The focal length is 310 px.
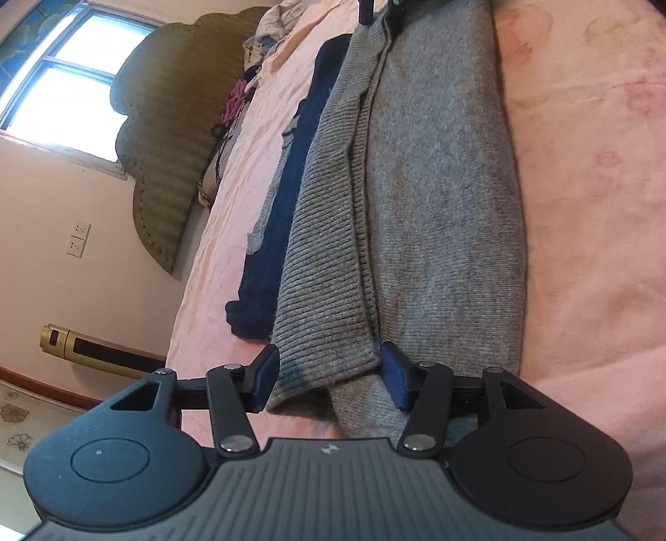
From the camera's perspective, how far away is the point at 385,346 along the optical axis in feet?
0.436

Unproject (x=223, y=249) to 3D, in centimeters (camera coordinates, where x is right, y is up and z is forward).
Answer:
(-17.7, 4.7, 50.3)

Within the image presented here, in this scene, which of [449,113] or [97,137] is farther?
[97,137]

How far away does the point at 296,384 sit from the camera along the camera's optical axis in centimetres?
15.5

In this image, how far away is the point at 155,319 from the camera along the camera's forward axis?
1.306 metres

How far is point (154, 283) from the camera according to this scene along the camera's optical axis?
1312 millimetres

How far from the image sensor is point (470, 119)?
13.7 centimetres

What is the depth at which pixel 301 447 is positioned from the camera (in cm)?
6.0

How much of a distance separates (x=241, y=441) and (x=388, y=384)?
0.252 feet

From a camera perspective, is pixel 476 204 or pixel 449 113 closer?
pixel 476 204

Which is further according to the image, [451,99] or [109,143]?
[109,143]

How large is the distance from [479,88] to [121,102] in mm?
1754

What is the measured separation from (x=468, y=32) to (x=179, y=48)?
1.940m

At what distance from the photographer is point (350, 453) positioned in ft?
0.189

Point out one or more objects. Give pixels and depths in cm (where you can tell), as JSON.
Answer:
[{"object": "dark navy garment", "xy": [287, 217]}, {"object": "grey knit sweater", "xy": [437, 199], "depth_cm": 14.9}]

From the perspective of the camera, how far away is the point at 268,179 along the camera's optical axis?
422 mm

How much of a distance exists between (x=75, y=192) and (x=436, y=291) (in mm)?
1652

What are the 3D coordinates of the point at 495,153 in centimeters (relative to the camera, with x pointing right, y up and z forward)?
(8.0, 6.0, 12.7)
